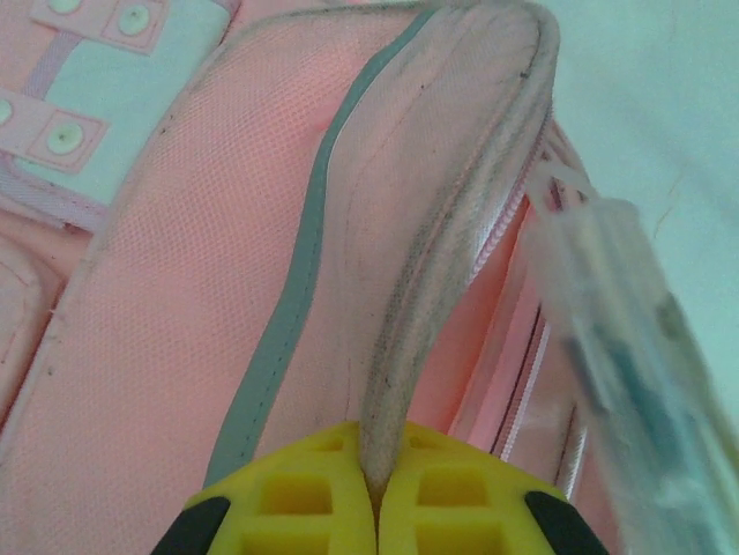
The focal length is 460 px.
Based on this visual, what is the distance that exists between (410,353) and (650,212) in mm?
323

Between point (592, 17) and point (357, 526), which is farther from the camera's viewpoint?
point (592, 17)

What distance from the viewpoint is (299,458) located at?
75 millimetres

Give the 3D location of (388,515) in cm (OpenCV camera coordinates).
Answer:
(0.2, 3.2, 5.9)

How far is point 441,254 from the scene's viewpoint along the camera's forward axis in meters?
0.078

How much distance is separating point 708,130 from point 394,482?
42.9 cm

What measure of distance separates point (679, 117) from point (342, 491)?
1.379 feet

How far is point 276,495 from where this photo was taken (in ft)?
0.223

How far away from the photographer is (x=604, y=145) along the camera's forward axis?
1.100ft

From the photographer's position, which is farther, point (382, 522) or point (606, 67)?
point (606, 67)

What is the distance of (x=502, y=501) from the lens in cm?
6.1

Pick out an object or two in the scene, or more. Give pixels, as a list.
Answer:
- pink backpack (196,289)

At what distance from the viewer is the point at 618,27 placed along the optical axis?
378mm

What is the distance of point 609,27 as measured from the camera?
1.231 feet

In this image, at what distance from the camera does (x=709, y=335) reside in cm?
30.7

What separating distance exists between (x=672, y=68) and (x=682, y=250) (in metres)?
0.166

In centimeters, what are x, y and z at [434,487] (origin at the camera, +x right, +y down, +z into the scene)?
(1.0, 3.3, 7.1)
